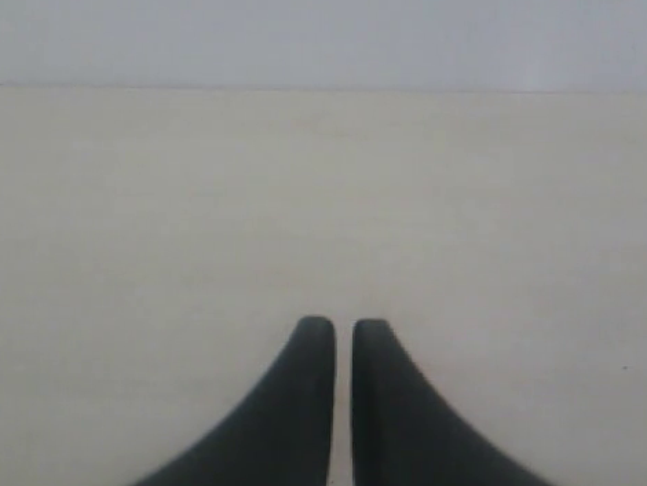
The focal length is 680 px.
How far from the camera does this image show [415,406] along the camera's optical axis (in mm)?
86

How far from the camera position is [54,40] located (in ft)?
2.074

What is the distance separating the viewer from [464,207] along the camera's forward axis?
48.8cm

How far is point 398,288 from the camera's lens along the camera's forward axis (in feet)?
1.368

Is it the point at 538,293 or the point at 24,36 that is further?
the point at 24,36

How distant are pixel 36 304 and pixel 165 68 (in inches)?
11.99

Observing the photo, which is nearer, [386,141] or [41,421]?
[41,421]

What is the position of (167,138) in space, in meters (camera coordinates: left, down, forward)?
(0.134, -0.090, 0.585)

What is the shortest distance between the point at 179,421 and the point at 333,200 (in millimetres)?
212

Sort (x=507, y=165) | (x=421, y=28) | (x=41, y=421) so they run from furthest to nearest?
(x=421, y=28)
(x=507, y=165)
(x=41, y=421)

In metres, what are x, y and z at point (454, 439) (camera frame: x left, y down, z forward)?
(-0.015, 0.022, 0.078)

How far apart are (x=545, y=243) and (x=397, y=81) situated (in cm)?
25.4

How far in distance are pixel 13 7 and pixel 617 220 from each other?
0.540 metres

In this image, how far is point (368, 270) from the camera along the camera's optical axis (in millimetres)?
431

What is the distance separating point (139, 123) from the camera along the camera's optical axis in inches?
23.94

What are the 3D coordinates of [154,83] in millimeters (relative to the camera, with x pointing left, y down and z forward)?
(162, -154, 654)

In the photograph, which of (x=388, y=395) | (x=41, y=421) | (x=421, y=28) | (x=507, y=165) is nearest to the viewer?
(x=388, y=395)

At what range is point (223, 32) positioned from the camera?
61.5 centimetres

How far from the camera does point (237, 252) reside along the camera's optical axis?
45.2 centimetres

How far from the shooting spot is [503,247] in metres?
0.447

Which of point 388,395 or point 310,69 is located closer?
point 388,395

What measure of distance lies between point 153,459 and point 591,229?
31.6cm

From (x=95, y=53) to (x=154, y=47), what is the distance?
56 mm
